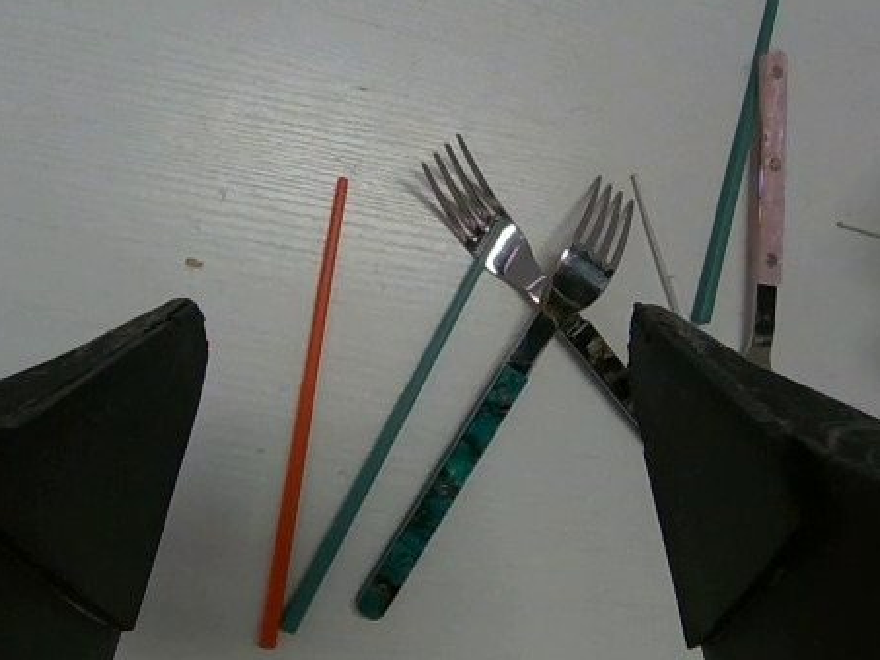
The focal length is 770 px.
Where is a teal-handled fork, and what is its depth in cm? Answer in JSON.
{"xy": [583, 275], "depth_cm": 32.5}
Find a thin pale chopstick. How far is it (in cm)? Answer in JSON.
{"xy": [657, 252], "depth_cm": 35.5}
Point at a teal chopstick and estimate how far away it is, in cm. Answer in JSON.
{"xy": [717, 248], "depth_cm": 36.0}
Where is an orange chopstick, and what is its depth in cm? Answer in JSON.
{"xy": [271, 622], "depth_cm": 29.6}
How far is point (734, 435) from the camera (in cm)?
9.4
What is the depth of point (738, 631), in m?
0.09
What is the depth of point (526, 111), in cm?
34.6
